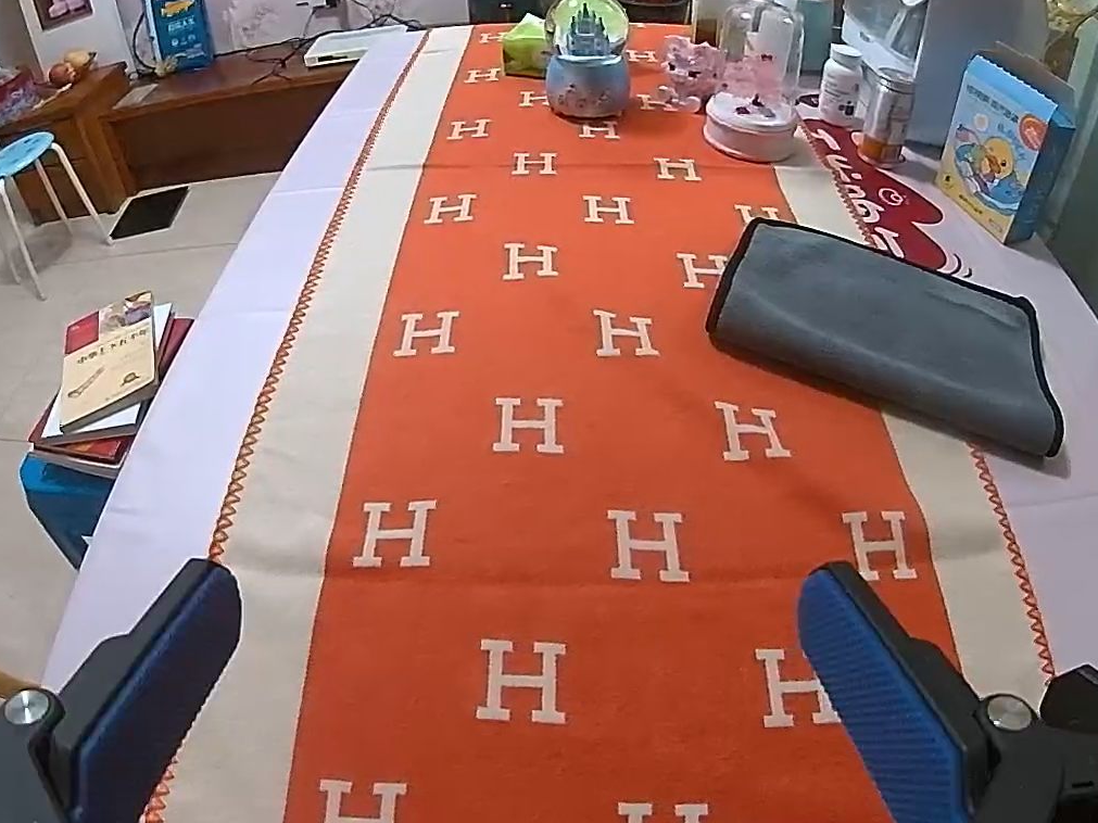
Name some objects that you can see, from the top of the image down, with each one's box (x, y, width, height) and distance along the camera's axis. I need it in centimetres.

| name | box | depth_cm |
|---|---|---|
| blue yellow cardboard box | [937, 47, 138, 197] | 51.4 |
| folded gray cloth | [707, 219, 356, 238] | 45.1 |
| book | [58, 291, 99, 139] | 78.6 |
| book | [42, 304, 131, 140] | 73.6 |
| book | [28, 317, 166, 163] | 72.6 |
| blue plastic stool | [20, 453, 93, 115] | 77.2 |

